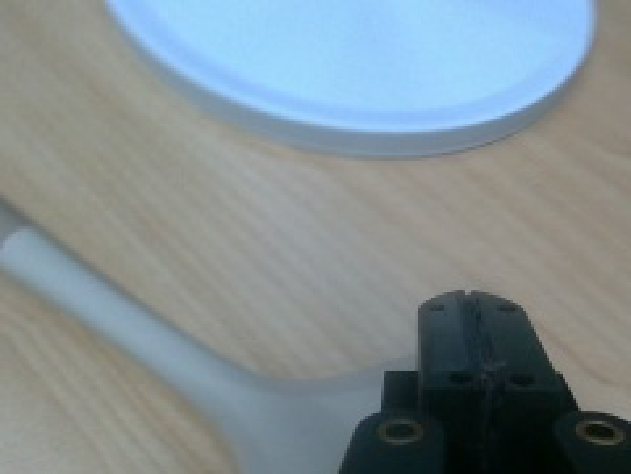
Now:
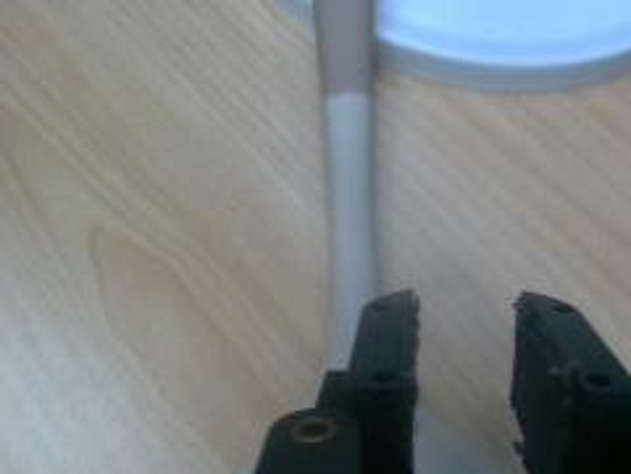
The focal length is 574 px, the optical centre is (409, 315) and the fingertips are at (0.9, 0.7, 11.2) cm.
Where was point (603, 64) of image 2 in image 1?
[477, 131]
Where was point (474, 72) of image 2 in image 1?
[351, 140]
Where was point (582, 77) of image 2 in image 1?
[458, 144]
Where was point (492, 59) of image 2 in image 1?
[366, 127]
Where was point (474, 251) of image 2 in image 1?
[347, 313]
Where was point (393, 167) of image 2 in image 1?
[265, 232]
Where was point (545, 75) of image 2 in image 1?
[421, 141]
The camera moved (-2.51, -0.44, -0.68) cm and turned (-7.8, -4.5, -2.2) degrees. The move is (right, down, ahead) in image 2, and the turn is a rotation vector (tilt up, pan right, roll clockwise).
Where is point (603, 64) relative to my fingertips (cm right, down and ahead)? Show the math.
Same point in image 1: (477, 131)
Lens distortion: small
Without the rotation = (477, 131) rotated by (7.8, 4.5, 2.2) degrees = (538, 41)
Shift in x = 538 - 603 = -65 px
Pixels from centre = 538 - 409 = 129 px
Depth = (focal length * move right - pixels from centre * move ahead) / shift = (574 * (-2.51) - 129 * (-0.68)) / (-65) = (-1440.74 - (-87.72)) / (-65) = -1353.02 / (-65) = 20.8 cm
Right of the camera = (x - centre x) * depth / focal length = (603 - 409) * 20.8 / 574 = 7.0 cm
Down from the camera = (y - centre y) * depth / focal length = (64 - 315) * 20.8 / 574 = -9.1 cm
From the fingertips = (right, down, depth) - fingertips = (7.0, -9.1, 20.8) - (0.9, 0.7, 11.2) = (6.1, -9.8, 9.6) cm
Is that point where the fingertips would close? no
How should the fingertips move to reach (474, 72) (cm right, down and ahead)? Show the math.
Same point in image 1: (351, 140)
Lens distortion: small
Without the rotation = (351, 140) rotated by (7.8, 4.5, 2.2) degrees = (403, 50)
Shift in x = 403 - 474 = -71 px
Pixels from centre = 403 - 409 = -6 px
Depth = (focal length * move right - pixels from centre * move ahead) / shift = (574 * (-2.51) - (-6) * (-0.68)) / (-71) = (-1440.74 - 4.08) / (-71) = -1444.82 / (-71) = 20.3 cm
Right of the camera = (x - centre x) * depth / focal length = (474 - 409) * 20.3 / 574 = 2.3 cm
Down from the camera = (y - centre y) * depth / focal length = (72 - 315) * 20.3 / 574 = -8.6 cm
From the fingertips = (right, down, depth) - fingertips = (2.3, -8.6, 20.3) - (0.9, 0.7, 11.2) = (1.4, -9.3, 9.1) cm
Is that point where the fingertips would close? no
